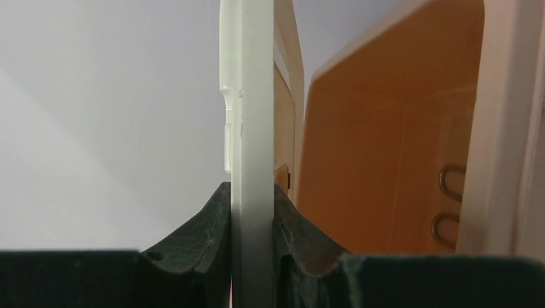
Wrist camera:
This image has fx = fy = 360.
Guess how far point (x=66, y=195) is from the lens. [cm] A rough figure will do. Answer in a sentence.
The depth is 62 centimetres.
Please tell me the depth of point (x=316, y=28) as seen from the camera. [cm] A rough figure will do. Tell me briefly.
About 46 centimetres.
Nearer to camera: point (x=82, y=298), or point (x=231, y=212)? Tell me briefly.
Looks like point (x=82, y=298).
